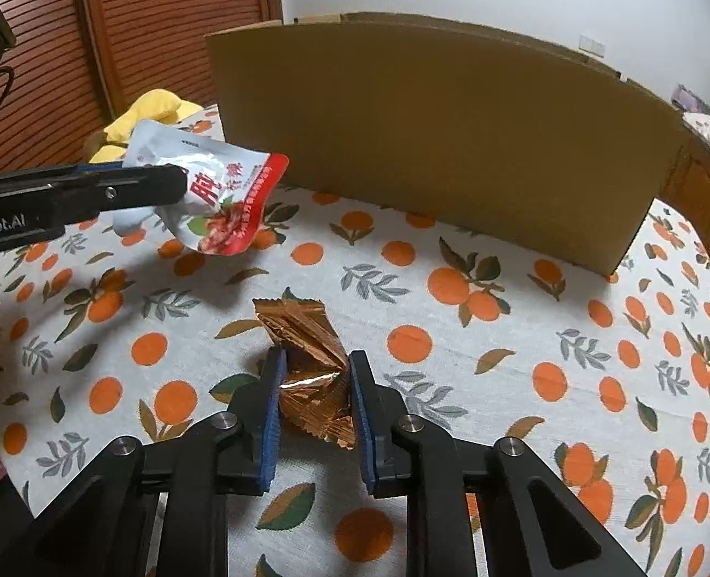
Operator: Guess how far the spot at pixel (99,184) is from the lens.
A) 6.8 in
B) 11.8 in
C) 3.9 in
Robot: C) 3.9 in
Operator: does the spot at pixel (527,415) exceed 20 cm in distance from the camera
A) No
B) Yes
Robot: A) No
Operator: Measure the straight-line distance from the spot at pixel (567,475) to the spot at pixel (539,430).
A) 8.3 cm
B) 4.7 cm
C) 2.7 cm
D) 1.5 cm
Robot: C) 2.7 cm
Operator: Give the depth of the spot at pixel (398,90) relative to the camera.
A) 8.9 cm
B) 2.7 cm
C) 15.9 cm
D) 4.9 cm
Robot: C) 15.9 cm
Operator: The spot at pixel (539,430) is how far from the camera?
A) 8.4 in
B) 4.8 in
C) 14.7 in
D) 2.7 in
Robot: B) 4.8 in
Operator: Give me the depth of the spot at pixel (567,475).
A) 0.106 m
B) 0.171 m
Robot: A) 0.106 m
